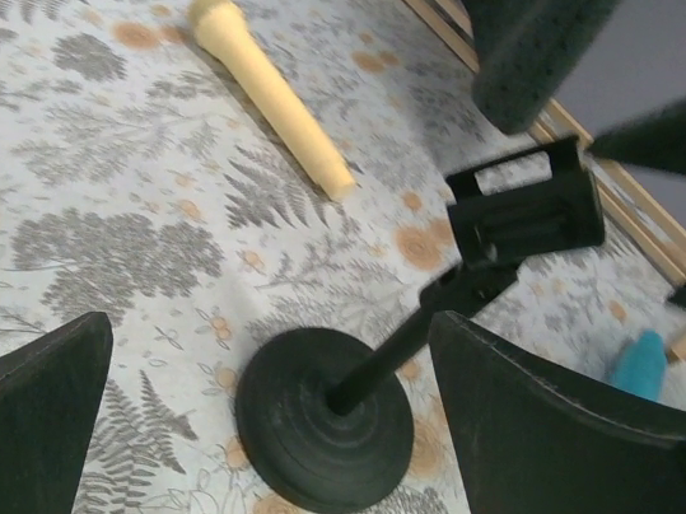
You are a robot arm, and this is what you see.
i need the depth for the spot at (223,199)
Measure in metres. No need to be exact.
Its depth is about 0.40m.
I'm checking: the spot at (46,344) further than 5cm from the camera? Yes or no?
yes
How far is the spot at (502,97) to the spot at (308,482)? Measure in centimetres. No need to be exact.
Roughly 36cm.
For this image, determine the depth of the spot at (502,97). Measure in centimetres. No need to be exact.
I'd say 49cm.
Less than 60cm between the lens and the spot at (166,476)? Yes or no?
yes
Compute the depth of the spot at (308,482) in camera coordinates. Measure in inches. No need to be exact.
Roughly 11in from the viewpoint.
